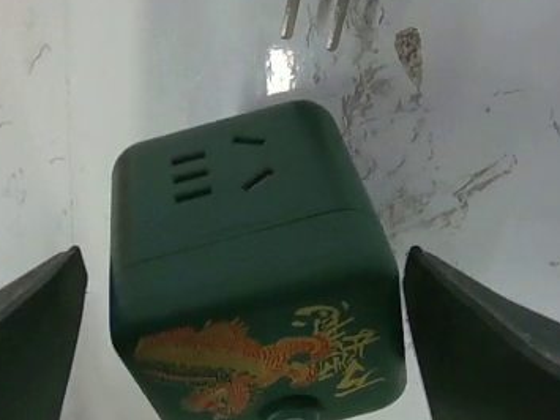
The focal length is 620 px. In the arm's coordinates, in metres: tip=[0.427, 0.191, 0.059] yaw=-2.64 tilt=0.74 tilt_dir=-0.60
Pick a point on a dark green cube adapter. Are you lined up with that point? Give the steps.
Dark green cube adapter: at (256, 291)
Spot straight below the gripper: (243, 267)
Gap right in the image ≈ 0.016 m
Gap up in the image ≈ 0.008 m, ignoring height (the point only appears below the landing spot because of the viewpoint)
Image right, in the arm's axes = (cos(yaw), sin(yaw)) = (cos(-2.64), sin(-2.64)) = (-0.877, -0.481)
Image up, in the arm's axes = (-sin(yaw), cos(yaw)) = (0.481, -0.877)
Move = gap right × image right + gap up × image up = 0.016 × (-0.877, -0.481) + 0.008 × (0.481, -0.877) = (-0.010, -0.015) m
Target = tip + move = (0.427, 0.191) + (-0.010, -0.015) = (0.417, 0.176) m
Distance to move = √((-0.010)² + (-0.015)²) = 0.018 m
Lined up (within 0.02 m)? 0.018 < 0.02, so yes
